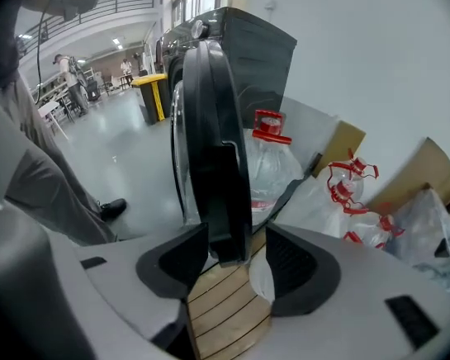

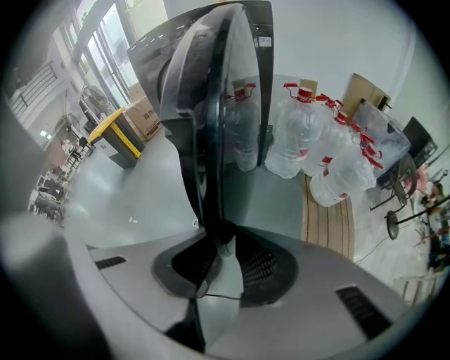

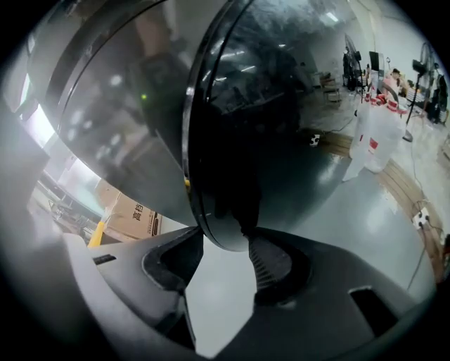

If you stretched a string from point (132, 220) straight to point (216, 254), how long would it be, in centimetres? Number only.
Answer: 73.4
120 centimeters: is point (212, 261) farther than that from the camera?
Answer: No
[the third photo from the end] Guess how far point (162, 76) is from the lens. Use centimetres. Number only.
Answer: 105.5
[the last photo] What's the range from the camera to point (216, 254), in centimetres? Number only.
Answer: 58.7
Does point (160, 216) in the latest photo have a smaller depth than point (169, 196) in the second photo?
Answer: No
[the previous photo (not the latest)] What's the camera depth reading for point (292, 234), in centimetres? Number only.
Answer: 52.0
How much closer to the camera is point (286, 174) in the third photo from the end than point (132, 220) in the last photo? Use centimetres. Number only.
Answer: 28.7
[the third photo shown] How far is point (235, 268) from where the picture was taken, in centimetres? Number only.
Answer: 48.7
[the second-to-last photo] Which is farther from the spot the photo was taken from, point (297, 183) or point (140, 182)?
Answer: point (140, 182)
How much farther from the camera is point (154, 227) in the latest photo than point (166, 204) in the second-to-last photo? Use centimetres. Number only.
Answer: 14.6
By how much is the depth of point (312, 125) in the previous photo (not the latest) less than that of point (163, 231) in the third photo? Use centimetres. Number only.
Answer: 50.0
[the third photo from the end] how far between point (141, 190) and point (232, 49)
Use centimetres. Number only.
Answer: 96.3
